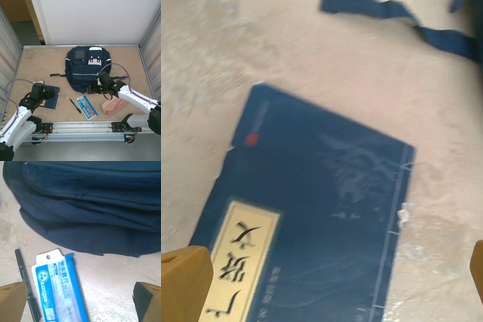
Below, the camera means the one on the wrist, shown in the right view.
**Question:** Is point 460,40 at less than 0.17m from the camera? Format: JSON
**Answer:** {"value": false}

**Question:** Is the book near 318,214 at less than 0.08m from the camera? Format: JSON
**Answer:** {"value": false}

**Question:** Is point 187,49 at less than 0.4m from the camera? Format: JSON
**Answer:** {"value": true}

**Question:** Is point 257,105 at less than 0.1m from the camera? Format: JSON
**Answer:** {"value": false}

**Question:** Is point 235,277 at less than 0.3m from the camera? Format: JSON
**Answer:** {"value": true}

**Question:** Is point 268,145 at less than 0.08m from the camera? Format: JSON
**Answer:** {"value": false}

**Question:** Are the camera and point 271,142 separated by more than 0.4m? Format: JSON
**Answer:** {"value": false}

